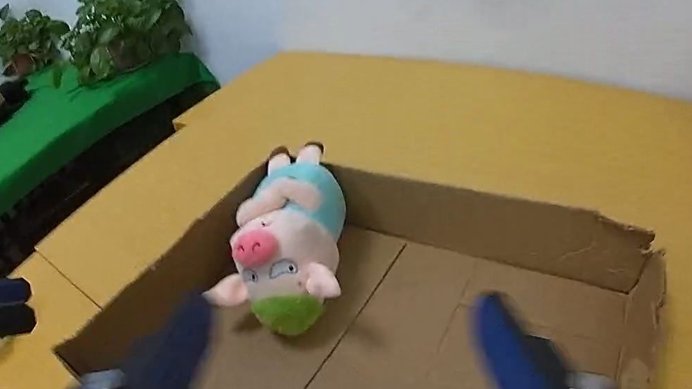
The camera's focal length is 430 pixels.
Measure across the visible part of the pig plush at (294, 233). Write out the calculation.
Actual size ≈ 17.2 cm
Endpoints: (262, 323), (320, 164)
Apparent size = √((320 − 262)² + (323 − 164)²) = 169 px
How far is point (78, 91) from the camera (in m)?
1.214
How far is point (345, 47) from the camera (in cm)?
102.2
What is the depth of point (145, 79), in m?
1.152
